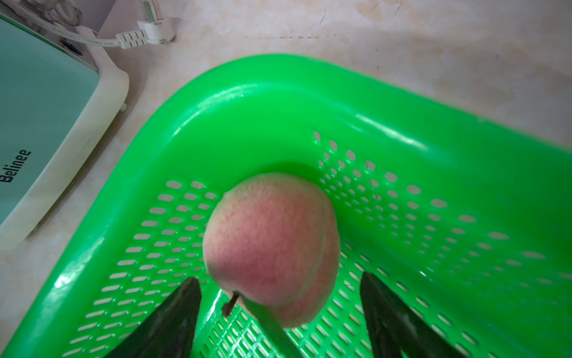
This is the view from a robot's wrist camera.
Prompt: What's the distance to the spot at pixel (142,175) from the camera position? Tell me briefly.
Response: 9.4 centimetres.

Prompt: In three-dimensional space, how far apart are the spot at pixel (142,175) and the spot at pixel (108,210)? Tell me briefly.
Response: About 2.1 centimetres.

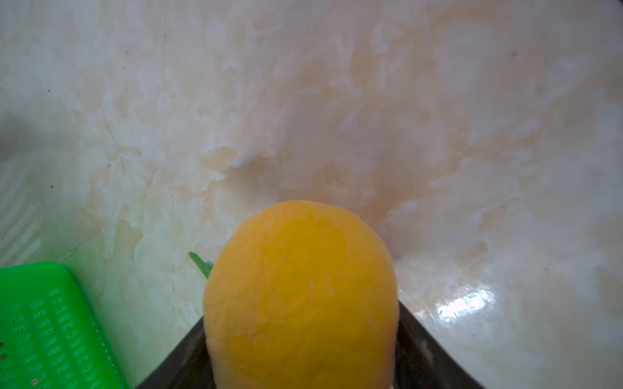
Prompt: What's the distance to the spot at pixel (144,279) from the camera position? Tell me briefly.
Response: 17.5 centimetres.

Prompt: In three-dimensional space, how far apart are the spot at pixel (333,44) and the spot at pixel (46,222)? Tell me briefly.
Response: About 30.2 centimetres.

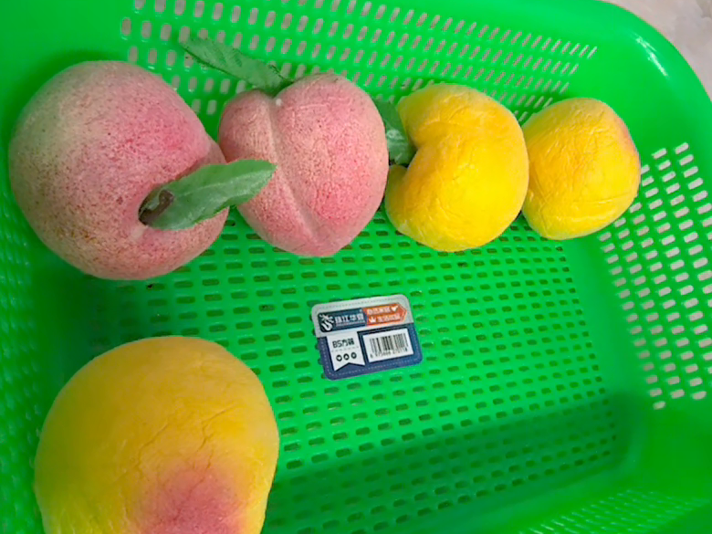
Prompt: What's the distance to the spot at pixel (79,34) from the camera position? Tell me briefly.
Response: 22.6 centimetres.

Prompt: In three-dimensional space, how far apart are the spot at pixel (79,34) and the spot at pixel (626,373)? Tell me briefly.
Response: About 32.2 centimetres.

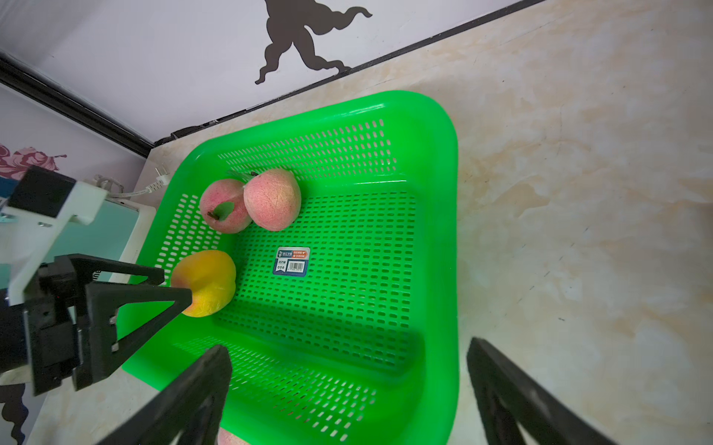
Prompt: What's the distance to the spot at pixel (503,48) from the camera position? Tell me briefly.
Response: 30.4 centimetres.

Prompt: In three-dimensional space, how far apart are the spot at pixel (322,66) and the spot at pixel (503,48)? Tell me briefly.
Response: About 28.9 centimetres.

